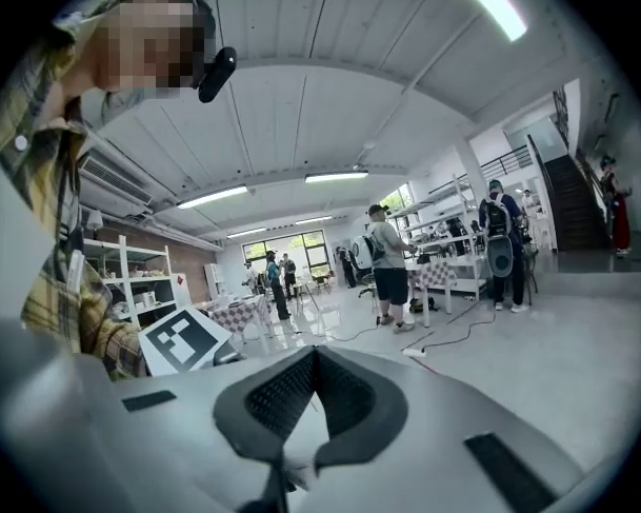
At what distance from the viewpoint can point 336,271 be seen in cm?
518.2

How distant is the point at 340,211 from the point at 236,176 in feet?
10.58

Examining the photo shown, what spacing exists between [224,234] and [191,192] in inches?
85.58

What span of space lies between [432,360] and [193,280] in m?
5.14

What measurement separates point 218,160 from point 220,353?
2.71 m

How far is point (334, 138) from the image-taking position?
213.8 centimetres

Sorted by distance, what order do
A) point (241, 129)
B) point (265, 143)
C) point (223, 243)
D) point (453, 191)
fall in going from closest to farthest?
point (241, 129) < point (265, 143) < point (453, 191) < point (223, 243)

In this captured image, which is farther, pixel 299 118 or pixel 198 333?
pixel 299 118

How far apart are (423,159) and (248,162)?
3.47m

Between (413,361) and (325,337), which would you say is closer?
(413,361)

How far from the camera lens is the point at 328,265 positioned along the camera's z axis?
509.2 centimetres

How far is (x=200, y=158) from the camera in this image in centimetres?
171.4

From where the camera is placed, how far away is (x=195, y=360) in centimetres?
10.3

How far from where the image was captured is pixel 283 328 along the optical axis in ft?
9.26

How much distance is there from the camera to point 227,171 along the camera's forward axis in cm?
221.2

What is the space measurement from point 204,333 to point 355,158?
3.37 meters

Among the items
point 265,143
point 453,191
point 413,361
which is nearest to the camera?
point 413,361

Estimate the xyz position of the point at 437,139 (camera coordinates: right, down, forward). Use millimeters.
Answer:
(2196, -2242, 2271)

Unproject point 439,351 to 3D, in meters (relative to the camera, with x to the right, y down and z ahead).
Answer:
(1.164, 0.902, 1.185)

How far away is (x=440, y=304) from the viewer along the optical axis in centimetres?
214.5

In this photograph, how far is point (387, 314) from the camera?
2151 mm

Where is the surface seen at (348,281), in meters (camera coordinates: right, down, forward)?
(0.956, 0.847, 5.253)
